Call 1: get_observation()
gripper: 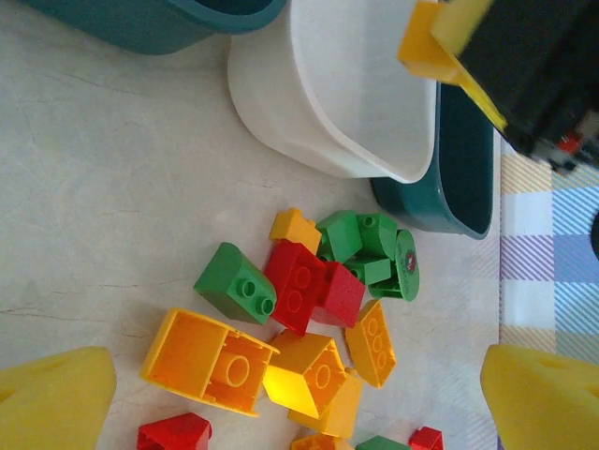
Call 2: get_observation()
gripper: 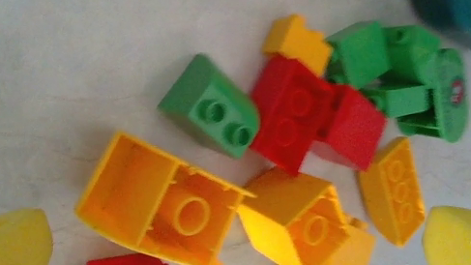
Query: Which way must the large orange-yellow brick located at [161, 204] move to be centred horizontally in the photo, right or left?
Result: right
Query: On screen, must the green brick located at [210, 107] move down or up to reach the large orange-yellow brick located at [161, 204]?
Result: down
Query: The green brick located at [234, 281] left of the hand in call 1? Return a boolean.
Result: true
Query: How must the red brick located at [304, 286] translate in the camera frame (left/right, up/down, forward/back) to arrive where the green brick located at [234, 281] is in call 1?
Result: left by 35 millimetres, then up by 10 millimetres, then back by 47 millimetres
